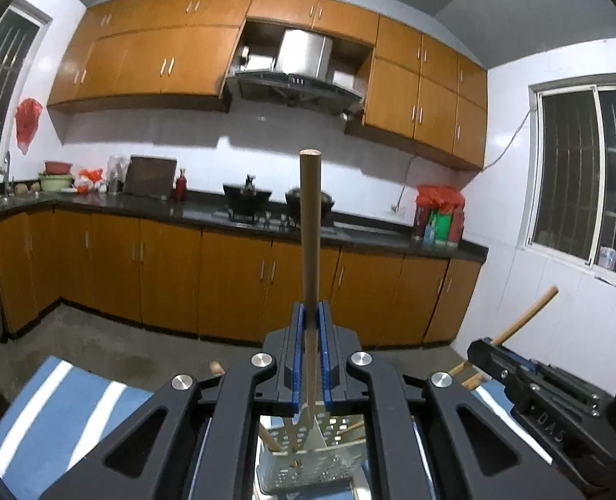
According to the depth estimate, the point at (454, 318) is 1.76 m from the camera.
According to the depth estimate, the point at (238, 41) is 1.23 m from the camera.
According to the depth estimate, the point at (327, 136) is 1.83 m from the camera.
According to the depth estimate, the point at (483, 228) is 1.72 m from the camera.
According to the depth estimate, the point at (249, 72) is 1.23 m from the camera.
